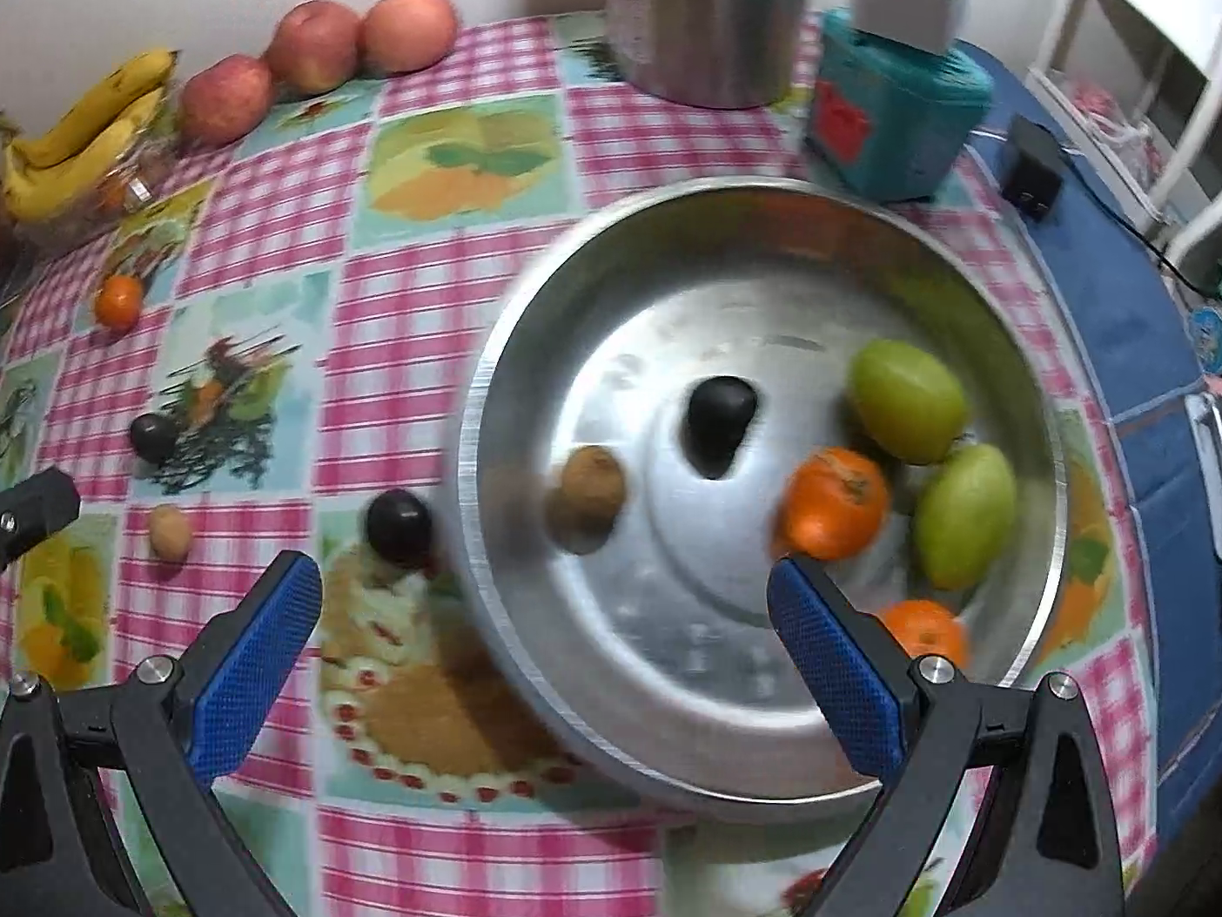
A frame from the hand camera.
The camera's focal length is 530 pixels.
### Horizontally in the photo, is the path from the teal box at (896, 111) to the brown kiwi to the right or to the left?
left

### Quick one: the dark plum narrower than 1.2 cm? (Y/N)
N

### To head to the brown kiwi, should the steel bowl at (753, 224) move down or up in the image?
down

